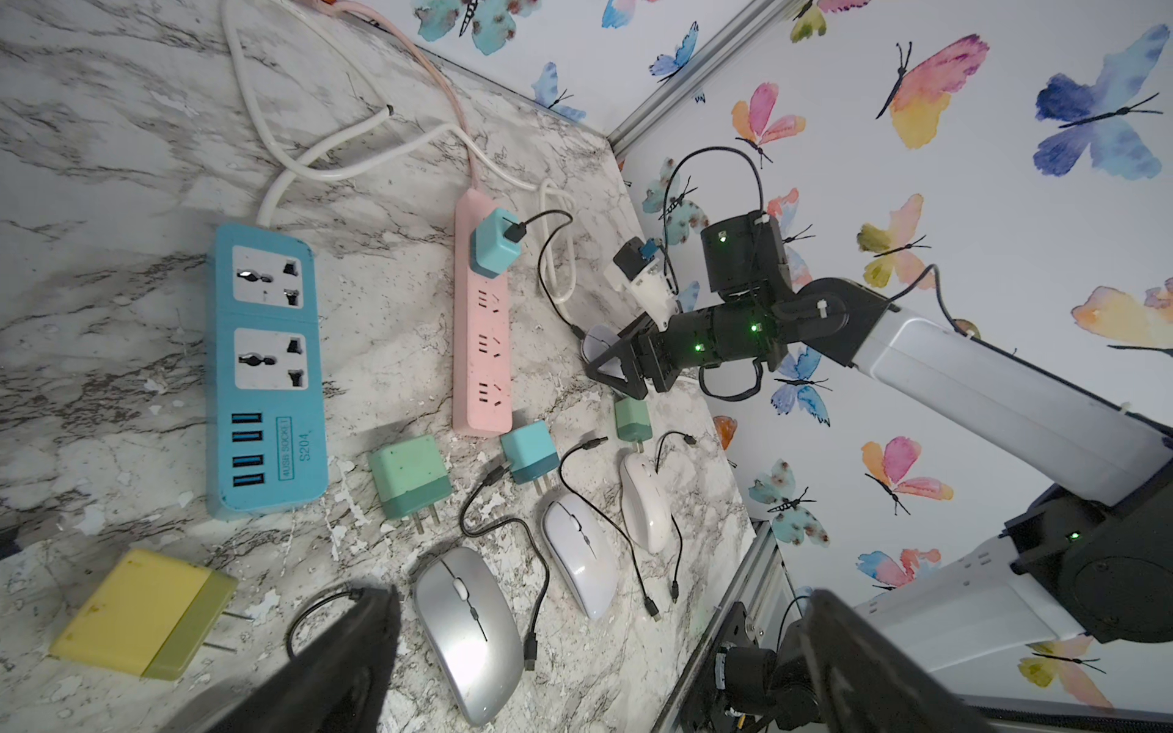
the blue power strip at <266, 403> longest visible dimension:
0.158 meters
